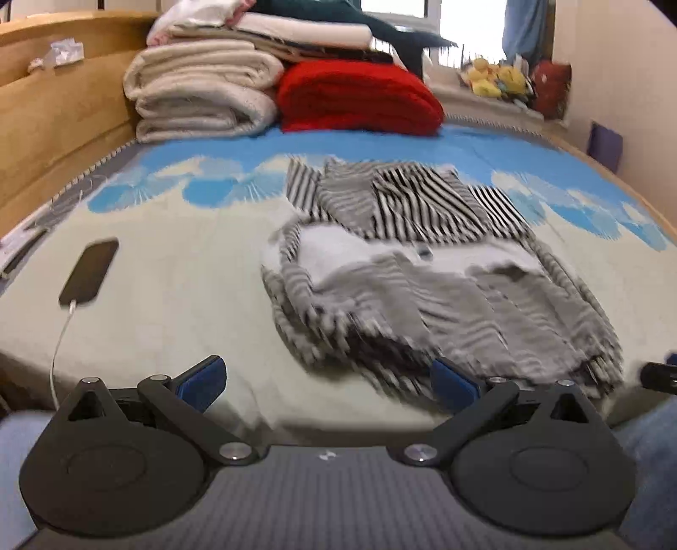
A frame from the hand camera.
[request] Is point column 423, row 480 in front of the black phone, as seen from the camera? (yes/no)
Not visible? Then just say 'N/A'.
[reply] yes
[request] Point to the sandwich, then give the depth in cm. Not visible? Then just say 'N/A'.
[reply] N/A
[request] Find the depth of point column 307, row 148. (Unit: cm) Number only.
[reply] 85.2
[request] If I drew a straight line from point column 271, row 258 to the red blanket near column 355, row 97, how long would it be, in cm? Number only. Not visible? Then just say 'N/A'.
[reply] 78.1
